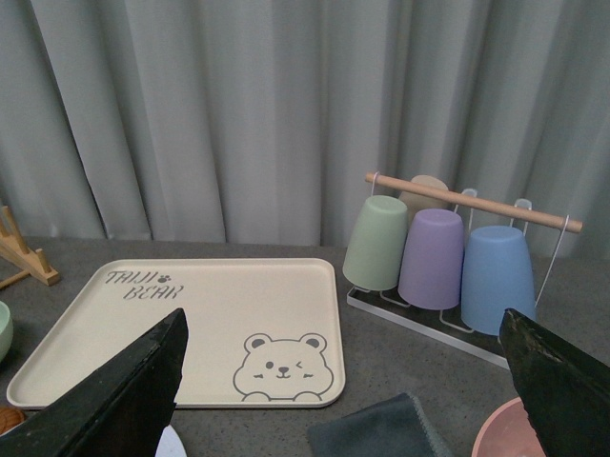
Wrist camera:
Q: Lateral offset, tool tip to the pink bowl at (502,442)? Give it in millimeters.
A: Right: 151 millimeters.
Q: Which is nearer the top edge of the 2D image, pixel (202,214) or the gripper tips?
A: Pixel (202,214).
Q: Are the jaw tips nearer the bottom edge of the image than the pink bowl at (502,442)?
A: No.
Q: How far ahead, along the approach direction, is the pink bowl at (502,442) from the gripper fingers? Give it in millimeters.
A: 103 millimeters.
